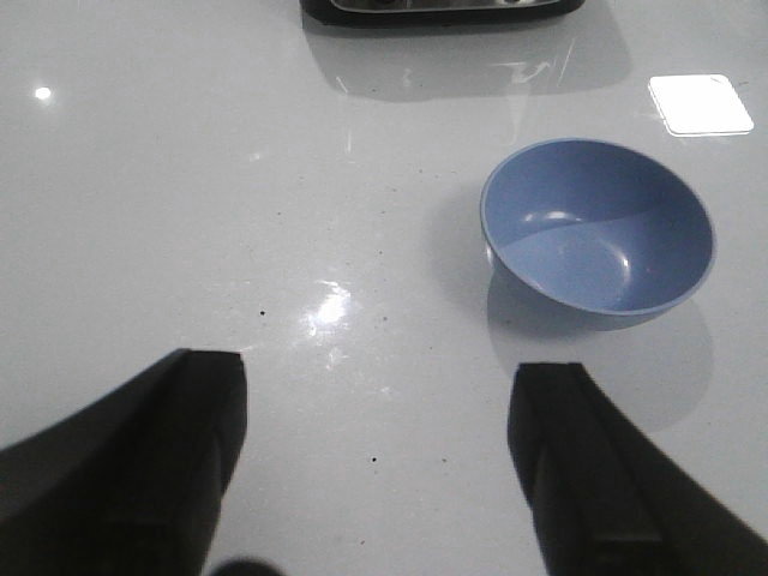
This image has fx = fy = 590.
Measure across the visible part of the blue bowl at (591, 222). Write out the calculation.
Real span ~ 13.3 cm
Edge pixels: (483, 190), (711, 265)
Span in the image = sqrt((711 - 483)**2 + (265 - 190)**2) = 240 px
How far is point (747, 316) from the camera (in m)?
0.372
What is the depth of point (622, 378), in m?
0.347
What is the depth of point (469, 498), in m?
0.308
